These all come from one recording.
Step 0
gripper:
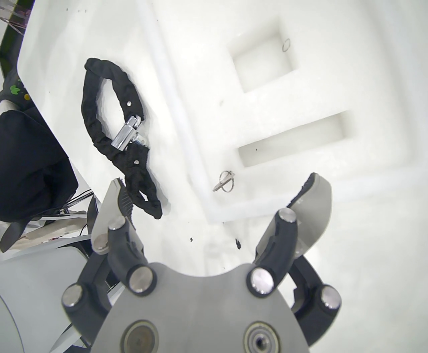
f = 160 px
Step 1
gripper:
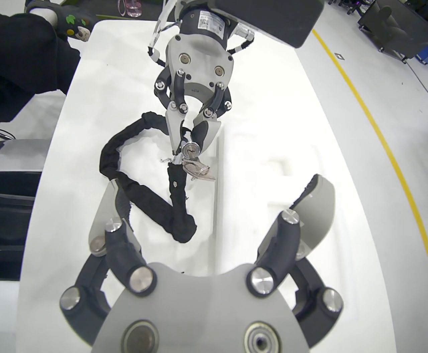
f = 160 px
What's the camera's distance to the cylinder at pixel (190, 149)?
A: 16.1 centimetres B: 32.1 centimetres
A
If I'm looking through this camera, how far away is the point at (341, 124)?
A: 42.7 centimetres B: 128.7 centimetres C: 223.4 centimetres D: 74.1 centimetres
B
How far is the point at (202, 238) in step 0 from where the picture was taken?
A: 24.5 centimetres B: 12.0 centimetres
A
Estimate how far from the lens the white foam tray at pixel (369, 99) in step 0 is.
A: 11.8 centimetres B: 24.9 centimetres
A
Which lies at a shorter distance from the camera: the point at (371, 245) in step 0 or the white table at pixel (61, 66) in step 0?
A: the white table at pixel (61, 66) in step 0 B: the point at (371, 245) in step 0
B
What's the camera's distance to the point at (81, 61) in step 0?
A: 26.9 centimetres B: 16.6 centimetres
A
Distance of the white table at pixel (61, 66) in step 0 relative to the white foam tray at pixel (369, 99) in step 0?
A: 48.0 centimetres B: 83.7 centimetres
A
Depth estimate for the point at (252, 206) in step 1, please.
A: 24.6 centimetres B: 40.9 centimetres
A
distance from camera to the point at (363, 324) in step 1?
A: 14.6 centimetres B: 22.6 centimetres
B
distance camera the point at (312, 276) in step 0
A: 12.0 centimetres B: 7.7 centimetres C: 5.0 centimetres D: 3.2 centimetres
B
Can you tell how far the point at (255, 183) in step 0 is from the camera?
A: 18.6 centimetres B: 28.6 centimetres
A
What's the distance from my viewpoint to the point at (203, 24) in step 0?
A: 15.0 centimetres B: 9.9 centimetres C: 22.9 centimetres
A
